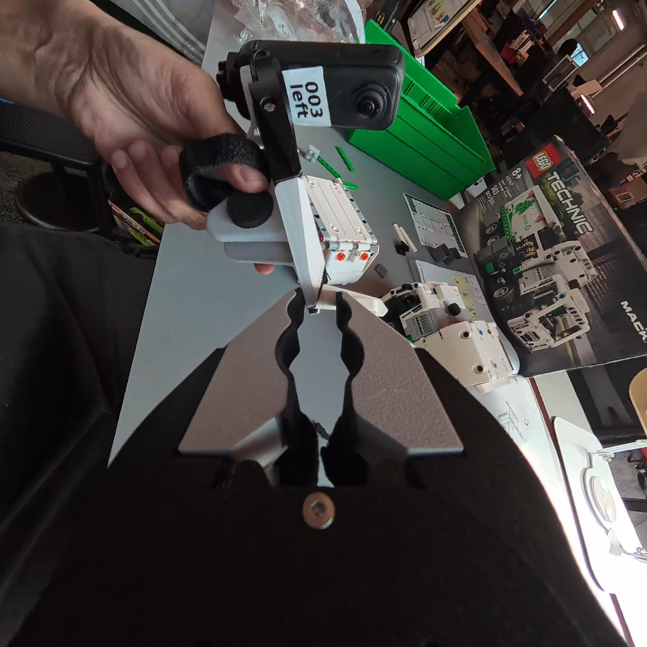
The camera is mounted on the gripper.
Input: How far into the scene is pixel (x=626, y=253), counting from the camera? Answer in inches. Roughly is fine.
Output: 14 in
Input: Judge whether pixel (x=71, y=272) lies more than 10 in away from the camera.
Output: Yes
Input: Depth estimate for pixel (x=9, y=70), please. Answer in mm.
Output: 161 mm
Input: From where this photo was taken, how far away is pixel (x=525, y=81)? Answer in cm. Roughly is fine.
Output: 358 cm
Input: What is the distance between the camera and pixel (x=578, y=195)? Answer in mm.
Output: 408 mm
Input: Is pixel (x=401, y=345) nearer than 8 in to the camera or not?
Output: Yes
